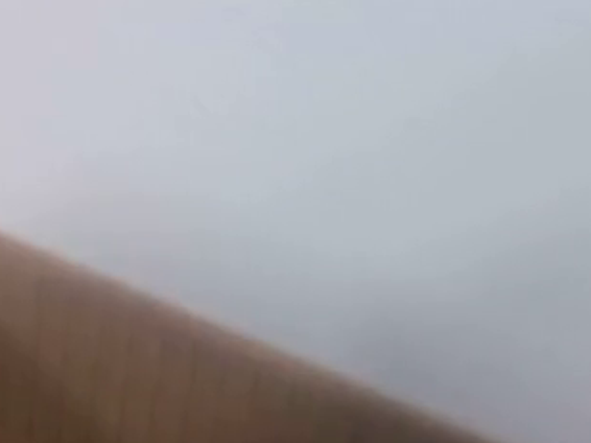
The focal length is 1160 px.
The distance between the lens and the spot at (488, 66) is 32.9 cm.
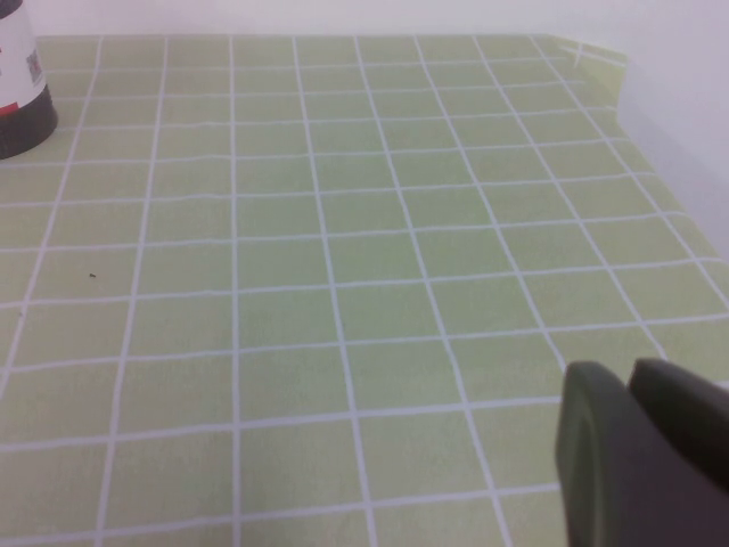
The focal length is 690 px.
The distance between the lens and the spot at (273, 514) is 27.3 cm.
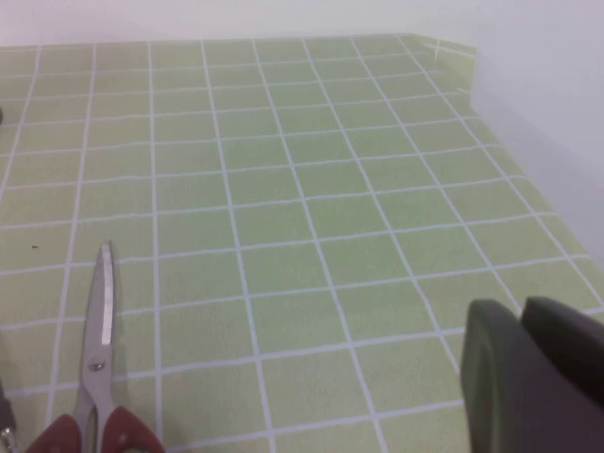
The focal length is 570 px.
The distance between the lens and the spot at (16, 200) is 39.9 cm.
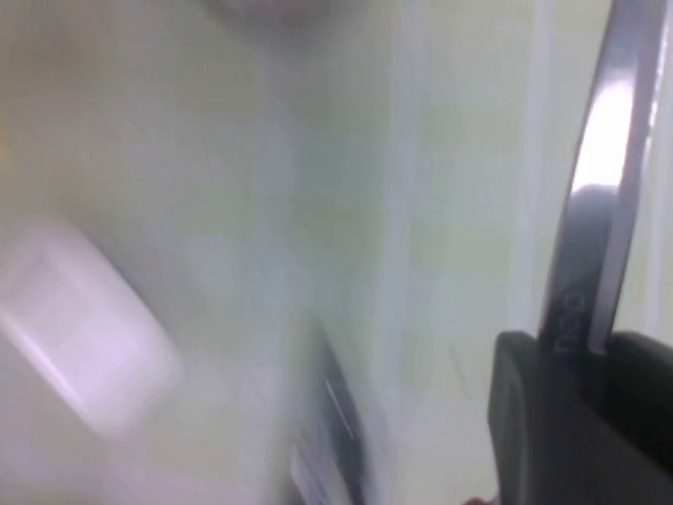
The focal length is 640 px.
The distance between the lens and the spot at (217, 240) is 36.4 cm.
